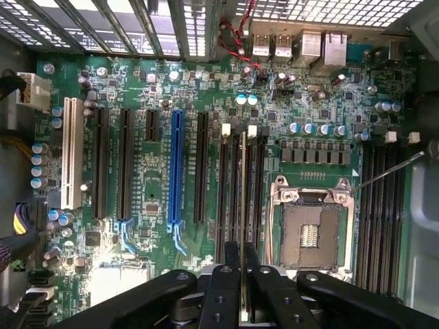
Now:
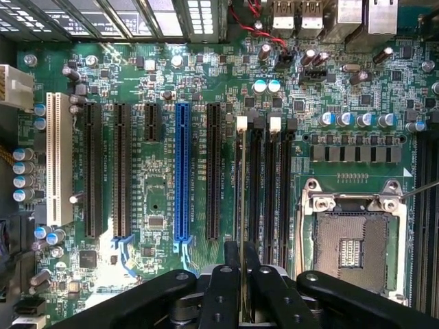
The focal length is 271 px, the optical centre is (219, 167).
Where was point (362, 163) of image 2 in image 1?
[320, 164]
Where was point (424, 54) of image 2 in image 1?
[370, 80]
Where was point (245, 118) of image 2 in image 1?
[228, 125]
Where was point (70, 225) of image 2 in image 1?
[78, 209]
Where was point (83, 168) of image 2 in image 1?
[92, 162]
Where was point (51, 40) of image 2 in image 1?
[67, 52]
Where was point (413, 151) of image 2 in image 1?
[360, 156]
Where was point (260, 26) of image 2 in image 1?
[242, 51]
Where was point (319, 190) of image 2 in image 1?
[286, 184]
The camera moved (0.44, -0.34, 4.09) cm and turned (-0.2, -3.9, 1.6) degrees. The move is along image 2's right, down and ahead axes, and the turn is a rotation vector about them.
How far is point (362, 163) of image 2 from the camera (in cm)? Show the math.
Same point in image 1: (320, 164)
Lens distortion: small
Without the rotation = (320, 164) rotated by (0.2, 3.9, -1.6) degrees = (341, 160)
Disparity in x = 341 − 362 = -21 px
Pixels from centre = 341 − 219 = 122 px
Depth = (focal length × move right − pixels from centre × move ahead) ÷ disparity = (271 × 0.44 − 122 × 4.09) ÷ (-21) = (119.24 − 498.98) ÷ (-21) = -379.74 ÷ (-21) = 18.1 cm
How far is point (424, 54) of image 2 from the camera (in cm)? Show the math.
Same point in image 1: (370, 80)
Lens distortion: small
Without the rotation = (370, 80) rotated by (0.2, 3.9, -1.6) degrees = (393, 71)
Disparity in x = 393 − 424 = -31 px
Pixels from centre = 393 − 219 = 174 px
Depth = (focal length × move right − pixels from centre × move ahead) ÷ disparity = (271 × 0.44 − 174 × 4.09) ÷ (-31) = (119.24 − 711.66) ÷ (-31) = -592.42 ÷ (-31) = 19.1 cm
